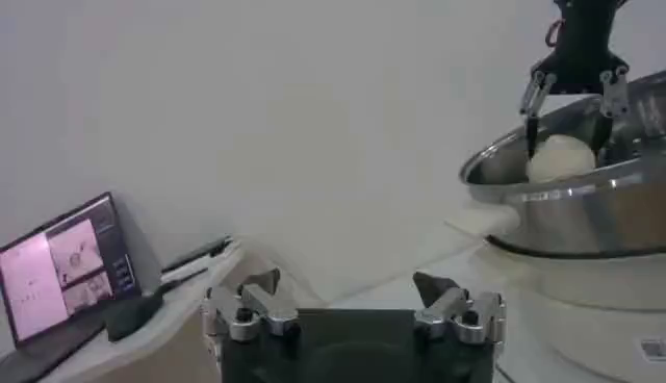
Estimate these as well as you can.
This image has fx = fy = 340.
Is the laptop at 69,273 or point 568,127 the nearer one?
Point 568,127.
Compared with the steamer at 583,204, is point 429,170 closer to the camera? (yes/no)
No.
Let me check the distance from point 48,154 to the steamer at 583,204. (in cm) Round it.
104 cm.
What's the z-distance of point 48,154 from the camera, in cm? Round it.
82 cm.
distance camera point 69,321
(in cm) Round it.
81 cm.
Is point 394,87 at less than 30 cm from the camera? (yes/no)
No.
